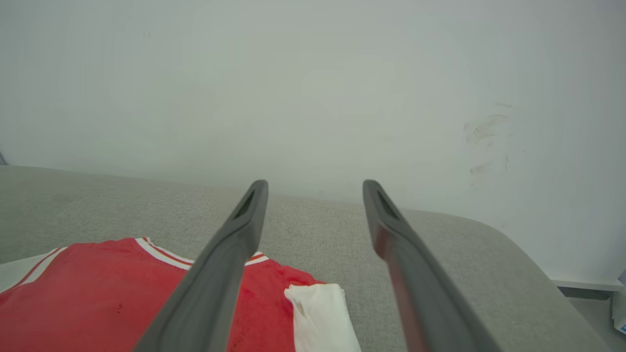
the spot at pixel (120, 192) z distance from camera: 38.7 cm
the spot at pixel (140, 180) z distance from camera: 43.9 cm
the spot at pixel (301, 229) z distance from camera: 32.7 cm
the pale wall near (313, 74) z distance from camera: 49.7 cm
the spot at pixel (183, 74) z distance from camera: 52.7 cm
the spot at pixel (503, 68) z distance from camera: 45.2 cm
